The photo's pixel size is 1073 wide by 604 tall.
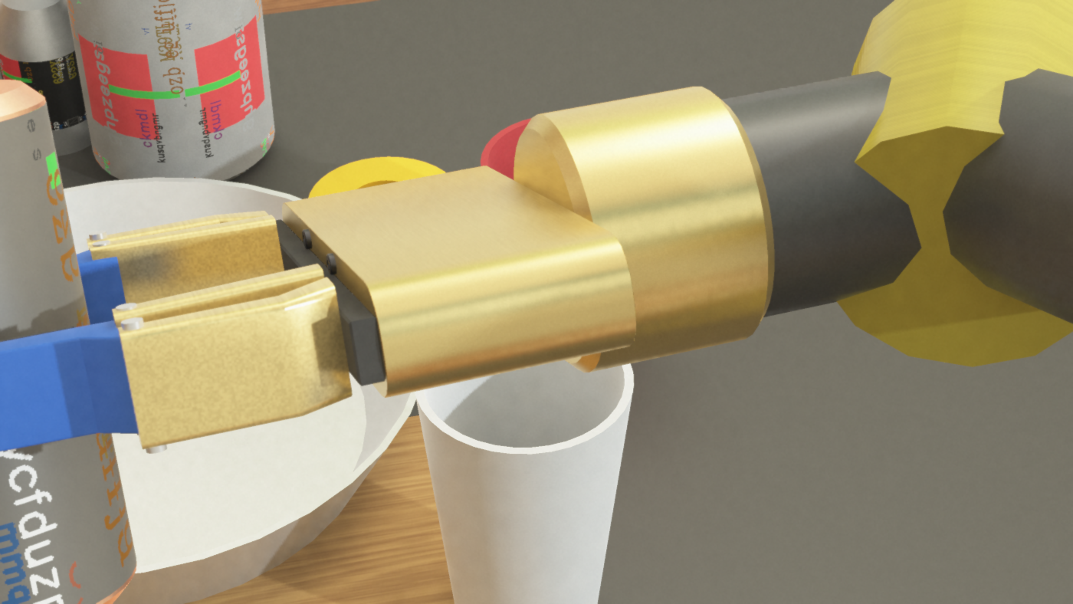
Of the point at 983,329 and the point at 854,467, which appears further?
the point at 854,467

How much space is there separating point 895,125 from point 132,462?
0.406 metres

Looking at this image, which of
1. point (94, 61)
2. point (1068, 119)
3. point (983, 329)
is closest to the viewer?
point (1068, 119)

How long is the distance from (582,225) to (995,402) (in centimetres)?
41.4

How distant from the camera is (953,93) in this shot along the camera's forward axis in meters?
0.473

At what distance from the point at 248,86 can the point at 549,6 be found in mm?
217

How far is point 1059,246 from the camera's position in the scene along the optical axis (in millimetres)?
433

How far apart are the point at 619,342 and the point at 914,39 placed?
13.4cm

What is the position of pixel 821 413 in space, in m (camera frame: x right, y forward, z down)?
(0.118, 0.804, 0.046)

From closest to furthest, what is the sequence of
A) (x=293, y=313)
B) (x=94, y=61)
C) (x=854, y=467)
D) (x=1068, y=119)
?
(x=293, y=313) < (x=1068, y=119) < (x=854, y=467) < (x=94, y=61)

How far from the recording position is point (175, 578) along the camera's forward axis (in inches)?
27.16

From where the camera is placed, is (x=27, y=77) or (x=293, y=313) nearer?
(x=293, y=313)

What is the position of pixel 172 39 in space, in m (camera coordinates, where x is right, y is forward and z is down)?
(-0.162, 0.870, -0.117)

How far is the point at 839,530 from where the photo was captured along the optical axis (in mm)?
752

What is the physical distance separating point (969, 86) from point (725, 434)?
33.8 centimetres

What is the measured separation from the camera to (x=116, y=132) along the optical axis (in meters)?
0.908

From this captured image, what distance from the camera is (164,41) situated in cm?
87.0

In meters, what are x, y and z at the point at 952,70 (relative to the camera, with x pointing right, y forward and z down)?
(0.103, 0.483, -0.057)

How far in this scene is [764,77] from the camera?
39.62 inches

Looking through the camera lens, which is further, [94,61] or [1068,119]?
[94,61]

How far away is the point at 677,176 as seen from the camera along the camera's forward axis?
1.513ft

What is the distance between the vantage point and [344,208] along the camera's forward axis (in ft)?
1.643

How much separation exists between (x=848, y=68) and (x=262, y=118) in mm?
306
